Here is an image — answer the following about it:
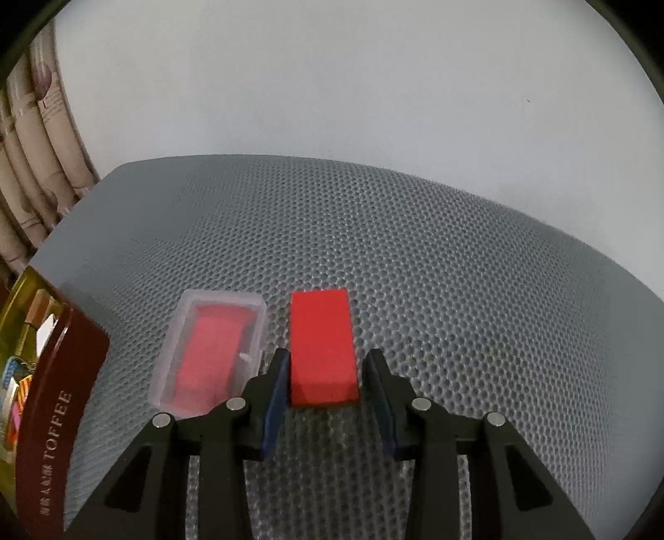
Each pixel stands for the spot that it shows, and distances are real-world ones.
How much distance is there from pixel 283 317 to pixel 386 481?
0.380 ft

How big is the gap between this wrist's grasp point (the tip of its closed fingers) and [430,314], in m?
0.07

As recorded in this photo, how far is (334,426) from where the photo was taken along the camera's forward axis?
11.7 cm

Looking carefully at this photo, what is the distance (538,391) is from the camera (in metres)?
0.12

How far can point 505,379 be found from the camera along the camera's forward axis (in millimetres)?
126

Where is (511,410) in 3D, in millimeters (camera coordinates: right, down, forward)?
(108, 81, 114)

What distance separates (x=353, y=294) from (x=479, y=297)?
92 mm

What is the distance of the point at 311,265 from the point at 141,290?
0.507 feet

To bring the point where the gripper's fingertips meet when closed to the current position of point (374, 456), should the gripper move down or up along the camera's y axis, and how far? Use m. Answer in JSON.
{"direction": "down", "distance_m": 0.054}

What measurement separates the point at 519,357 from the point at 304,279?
0.16 metres

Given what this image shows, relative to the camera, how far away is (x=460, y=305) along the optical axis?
6.31 inches

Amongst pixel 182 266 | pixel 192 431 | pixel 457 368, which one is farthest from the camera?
pixel 182 266

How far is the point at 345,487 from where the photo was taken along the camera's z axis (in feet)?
0.32

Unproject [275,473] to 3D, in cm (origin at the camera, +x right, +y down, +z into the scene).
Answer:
(-3.1, 10.1, 10.2)

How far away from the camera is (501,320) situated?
0.15 meters

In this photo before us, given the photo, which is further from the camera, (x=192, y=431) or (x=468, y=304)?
(x=468, y=304)

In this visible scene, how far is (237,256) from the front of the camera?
193 mm

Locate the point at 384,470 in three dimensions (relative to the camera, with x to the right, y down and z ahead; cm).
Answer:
(2.5, 9.7, 10.1)

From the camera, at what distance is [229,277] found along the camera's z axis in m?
0.18

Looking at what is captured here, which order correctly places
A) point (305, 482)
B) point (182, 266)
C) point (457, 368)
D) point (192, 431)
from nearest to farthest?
point (192, 431)
point (305, 482)
point (457, 368)
point (182, 266)

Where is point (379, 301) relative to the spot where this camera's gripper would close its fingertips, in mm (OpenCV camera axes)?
(28, -22, 37)

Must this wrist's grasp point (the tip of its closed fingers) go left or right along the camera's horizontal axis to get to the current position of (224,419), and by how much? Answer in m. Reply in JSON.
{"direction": "left", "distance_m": 0.036}

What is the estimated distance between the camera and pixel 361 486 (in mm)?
97

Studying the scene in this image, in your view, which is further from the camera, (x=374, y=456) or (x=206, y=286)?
(x=206, y=286)

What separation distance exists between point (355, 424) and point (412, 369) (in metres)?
0.05
